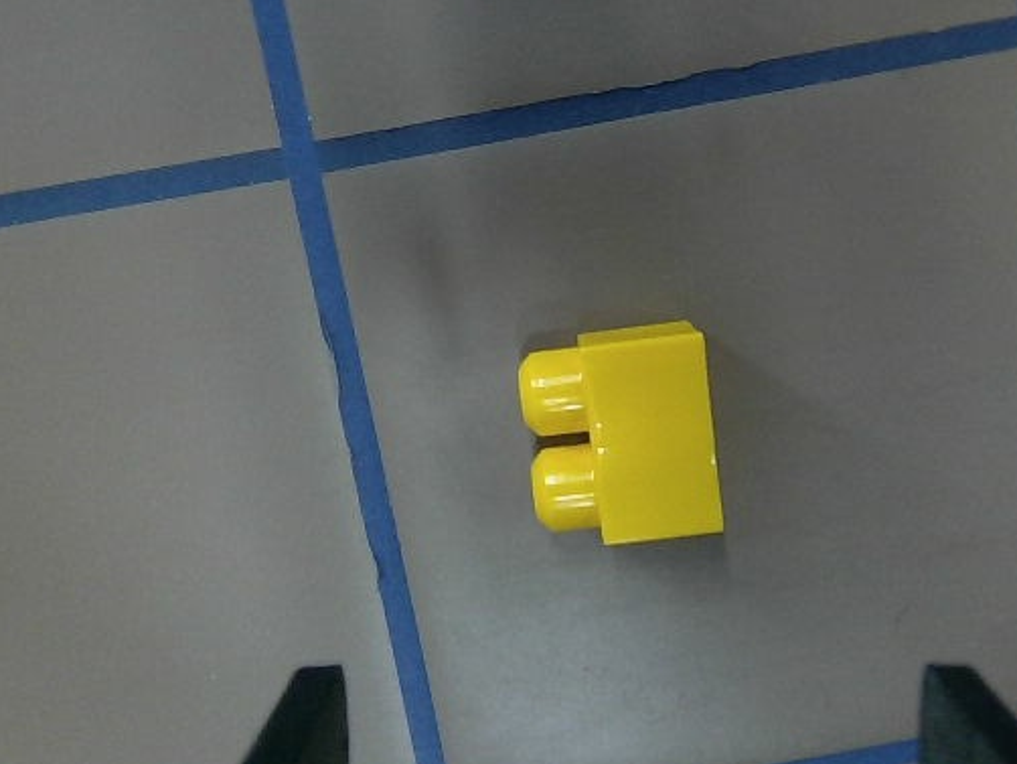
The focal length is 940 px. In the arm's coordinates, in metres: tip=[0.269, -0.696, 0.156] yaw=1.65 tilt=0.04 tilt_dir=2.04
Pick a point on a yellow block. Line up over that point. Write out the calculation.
Yellow block: at (631, 390)
Where the gripper would land: (597, 492)
Error right in the image ≈ 0.011 m
Error up in the image ≈ 0.031 m
Image right, in the arm's axes = (cos(yaw), sin(yaw)) = (cos(1.65), sin(1.65)) = (-0.079, 0.997)
Image up, in the arm's axes = (-sin(yaw), cos(yaw)) = (-0.997, -0.079)
Move = error right × image right + error up × image up = 0.011 × (-0.079, 0.997) + 0.031 × (-0.997, -0.079) = (-0.032, 0.009) m
Target = tip + move = (0.269, -0.696) + (-0.032, 0.009) = (0.237, -0.687) m
Length of the move = √((-0.032)² + 0.009²) = 0.033 m
Lined up before moving (within 0.02 m)? 0.033 ≥ 0.02, so no
